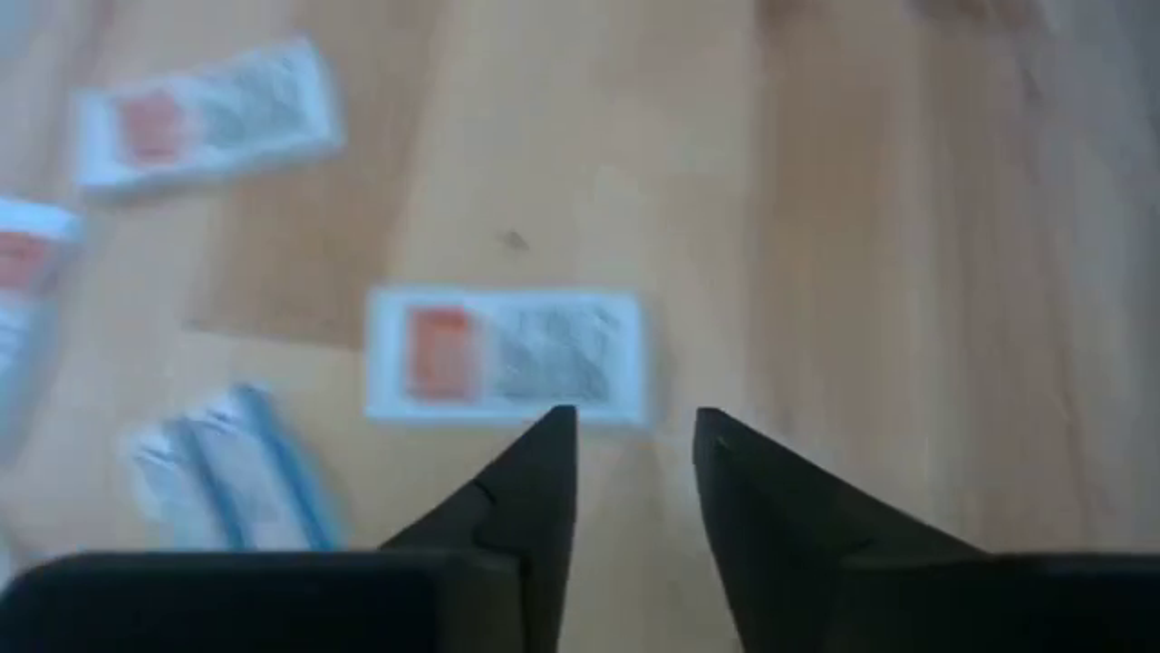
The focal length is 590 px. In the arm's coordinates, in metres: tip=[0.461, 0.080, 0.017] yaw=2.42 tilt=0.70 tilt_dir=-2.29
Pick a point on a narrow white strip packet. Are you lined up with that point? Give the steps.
Narrow white strip packet: at (240, 116)
Spot straight below the gripper: (630, 448)
Error right in the picture ~ -0.100 m
Error up in the picture ~ 0.084 m
Picture right, in the arm's axes = (cos(yaw), sin(yaw)) = (cos(2.42), sin(2.42)) = (-0.751, 0.661)
Picture up, in the arm's axes = (-sin(yaw), cos(yaw)) = (-0.661, -0.751)
Move = error right * picture right + error up * picture up = -0.100 * (-0.751, 0.661) + 0.084 * (-0.661, -0.751) = (0.020, -0.129) m
New position = tip + move = (0.461, 0.080) + (0.020, -0.129) = (0.481, -0.049) m
Length of the move = sqrt(0.020**2 + (-0.129)**2) = 0.131 m
Lined up (within 0.02 m)? 0.131 >= 0.02, so no
